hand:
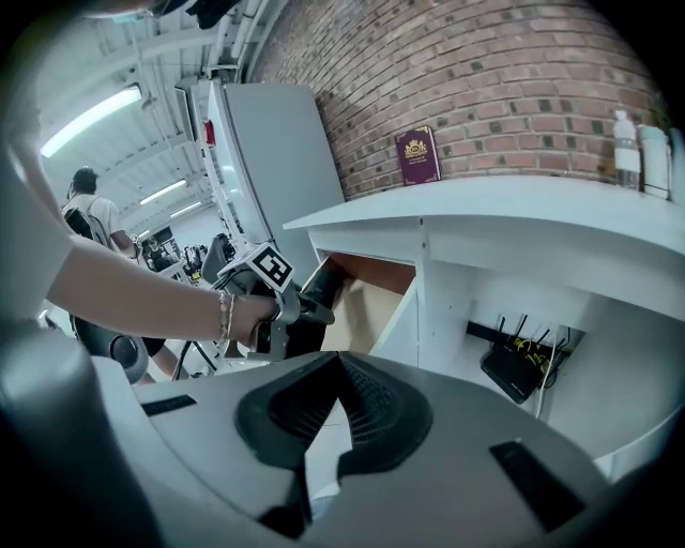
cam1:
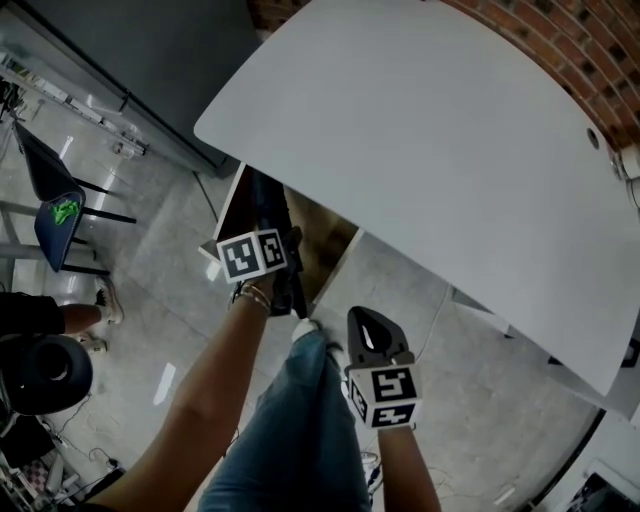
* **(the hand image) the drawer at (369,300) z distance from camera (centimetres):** 41.1
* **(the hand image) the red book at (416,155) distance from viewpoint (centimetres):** 52.4
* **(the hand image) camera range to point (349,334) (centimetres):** 38.5
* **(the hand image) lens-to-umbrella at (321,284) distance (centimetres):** 39.3
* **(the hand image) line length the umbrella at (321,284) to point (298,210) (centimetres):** 53.8
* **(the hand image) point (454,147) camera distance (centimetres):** 43.7
